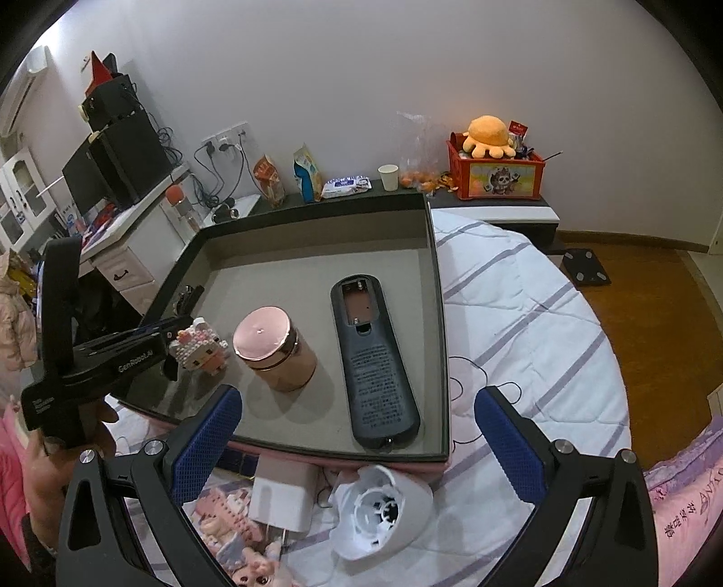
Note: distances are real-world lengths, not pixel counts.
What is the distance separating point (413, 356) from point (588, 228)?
5.130 feet

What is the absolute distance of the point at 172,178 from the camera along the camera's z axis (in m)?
0.920

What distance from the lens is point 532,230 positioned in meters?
0.800

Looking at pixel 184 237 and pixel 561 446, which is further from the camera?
pixel 184 237

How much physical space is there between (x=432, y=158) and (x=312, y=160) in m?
0.475

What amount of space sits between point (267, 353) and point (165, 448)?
11.0 centimetres

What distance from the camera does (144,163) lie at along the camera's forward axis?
778mm

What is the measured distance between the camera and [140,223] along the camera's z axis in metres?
0.779

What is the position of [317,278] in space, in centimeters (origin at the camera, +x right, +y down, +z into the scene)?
(-3.9, -3.2, 28.2)

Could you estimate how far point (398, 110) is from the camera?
2.707ft

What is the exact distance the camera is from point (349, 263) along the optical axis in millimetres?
288

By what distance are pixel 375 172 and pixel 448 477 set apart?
3.657 feet

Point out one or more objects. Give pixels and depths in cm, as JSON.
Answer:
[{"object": "white charger", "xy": [283, 492], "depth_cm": 14.6}, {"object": "striped round table", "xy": [520, 316], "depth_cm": 20.6}]

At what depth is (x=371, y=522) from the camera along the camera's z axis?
0.119m

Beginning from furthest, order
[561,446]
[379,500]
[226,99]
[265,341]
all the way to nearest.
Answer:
[226,99] > [265,341] > [379,500] > [561,446]

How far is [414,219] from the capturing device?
0.268m

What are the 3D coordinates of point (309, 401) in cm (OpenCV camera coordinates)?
(-3.5, 6.9, 20.1)

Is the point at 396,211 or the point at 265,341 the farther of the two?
the point at 396,211
